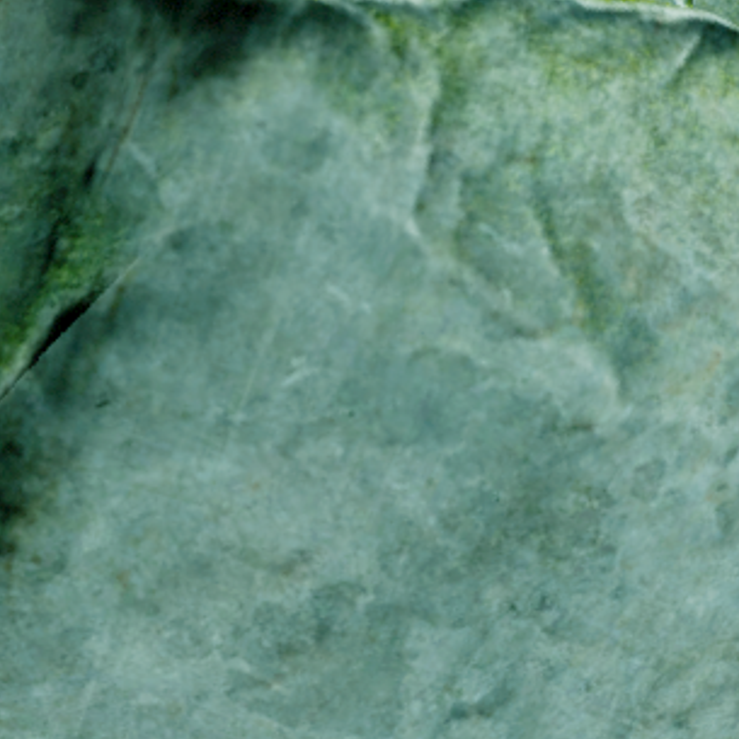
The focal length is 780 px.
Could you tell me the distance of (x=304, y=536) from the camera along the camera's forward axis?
0.87 m

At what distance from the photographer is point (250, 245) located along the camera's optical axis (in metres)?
0.74

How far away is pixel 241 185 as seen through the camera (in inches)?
28.7

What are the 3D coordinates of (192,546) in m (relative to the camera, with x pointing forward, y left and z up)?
(0.85, 0.19, -0.19)

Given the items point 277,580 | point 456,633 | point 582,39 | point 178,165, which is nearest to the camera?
point 178,165

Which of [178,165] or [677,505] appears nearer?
[178,165]

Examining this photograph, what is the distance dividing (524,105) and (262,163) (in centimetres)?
28

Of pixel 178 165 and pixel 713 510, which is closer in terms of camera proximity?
pixel 178 165

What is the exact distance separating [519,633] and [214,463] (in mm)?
405

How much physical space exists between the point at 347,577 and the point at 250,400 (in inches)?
9.2

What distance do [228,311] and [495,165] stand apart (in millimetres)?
308

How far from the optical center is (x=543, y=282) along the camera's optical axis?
32.3 inches

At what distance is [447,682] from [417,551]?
17cm

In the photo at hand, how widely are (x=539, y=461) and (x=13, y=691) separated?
64cm

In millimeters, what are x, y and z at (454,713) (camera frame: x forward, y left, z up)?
(980, -89, -386)

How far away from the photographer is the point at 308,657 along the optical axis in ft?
3.03

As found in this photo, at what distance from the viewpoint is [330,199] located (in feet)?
2.43

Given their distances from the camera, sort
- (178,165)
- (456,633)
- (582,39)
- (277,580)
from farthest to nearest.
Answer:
(456,633), (277,580), (582,39), (178,165)

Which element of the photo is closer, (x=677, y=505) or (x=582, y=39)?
(x=582, y=39)

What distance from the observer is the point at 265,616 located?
0.90 m

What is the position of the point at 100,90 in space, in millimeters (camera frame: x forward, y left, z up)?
(742, 278, 287)

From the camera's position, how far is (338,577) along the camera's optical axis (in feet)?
2.92

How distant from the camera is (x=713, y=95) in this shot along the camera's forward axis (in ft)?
2.85
